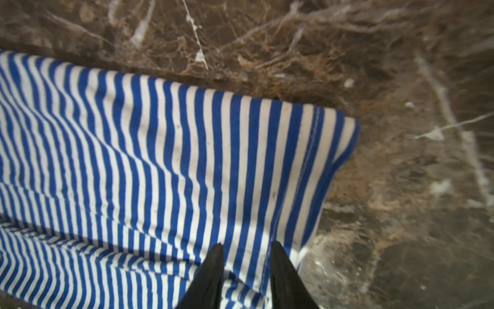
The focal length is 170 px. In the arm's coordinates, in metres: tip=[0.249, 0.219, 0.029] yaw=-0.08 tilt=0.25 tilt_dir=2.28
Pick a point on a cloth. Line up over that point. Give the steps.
Cloth: pixel (148, 169)
Where the gripper would land: (251, 233)
Error right in the picture: about -0.067 m
Error up in the picture: about 0.036 m
Picture right, in the arm's axes = (cos(yaw), sin(yaw)) = (cos(-0.08), sin(-0.08)) = (0.997, -0.080)
Picture up, in the arm's axes = (-sin(yaw), cos(yaw)) = (0.080, 0.997)
Move = error right * picture right + error up * picture up = -0.067 * (0.997, -0.080) + 0.036 * (0.080, 0.997) = (-0.064, 0.041) m
Target = tip + move = (0.249, 0.219) + (-0.064, 0.041) = (0.185, 0.260) m
Distance to move = sqrt((-0.064)^2 + 0.041^2) = 0.076 m
Lined up before the move (within 0.02 m)? 0.076 >= 0.02, so no
